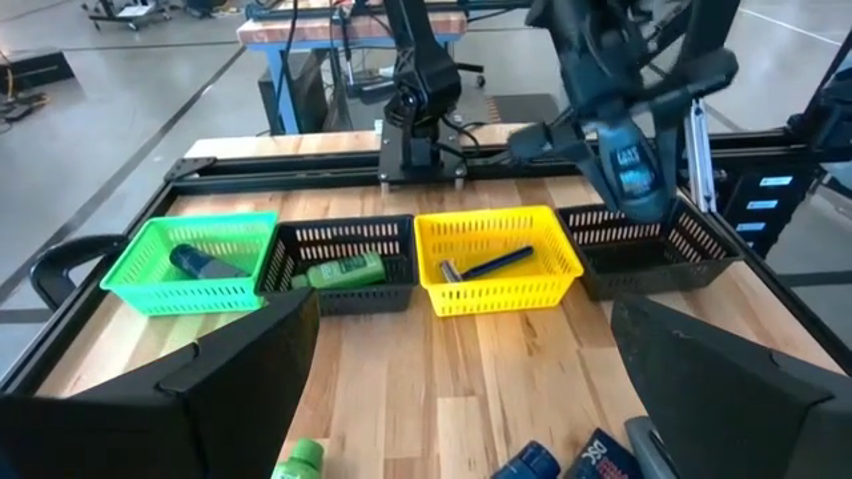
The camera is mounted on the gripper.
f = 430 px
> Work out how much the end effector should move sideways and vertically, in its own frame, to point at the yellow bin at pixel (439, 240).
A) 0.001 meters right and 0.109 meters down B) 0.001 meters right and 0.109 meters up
A) 0.001 meters right and 0.109 meters down
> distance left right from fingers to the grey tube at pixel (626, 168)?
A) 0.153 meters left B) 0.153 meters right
B) 0.153 meters right
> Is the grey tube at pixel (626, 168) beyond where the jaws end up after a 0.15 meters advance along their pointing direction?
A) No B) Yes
B) Yes
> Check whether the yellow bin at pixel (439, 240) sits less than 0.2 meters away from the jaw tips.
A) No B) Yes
A) No
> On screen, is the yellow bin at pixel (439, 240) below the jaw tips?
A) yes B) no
B) no
